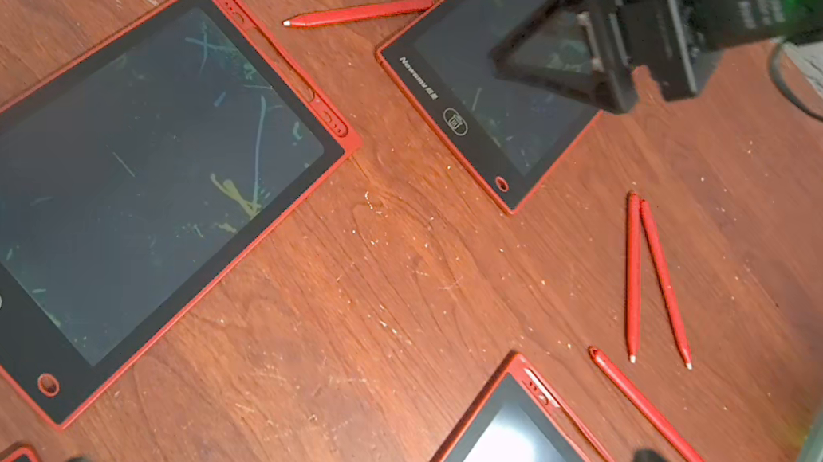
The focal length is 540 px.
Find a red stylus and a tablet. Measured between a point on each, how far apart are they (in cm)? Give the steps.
Red stylus: at (598, 358), depth ~ 35.4 cm
Tablet: at (83, 213), depth ~ 28.7 cm
Gap across the image ~ 31.9 cm
Depth gap = 35.4 - 28.7 = 6.7 cm
Total distance = sqrt(gap across the image**2 + depth gap**2) = sqrt(31.9**2 + 6.7**2) = 32.6 cm
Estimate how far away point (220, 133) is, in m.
0.322
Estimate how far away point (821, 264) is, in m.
0.446
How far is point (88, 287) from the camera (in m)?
0.278
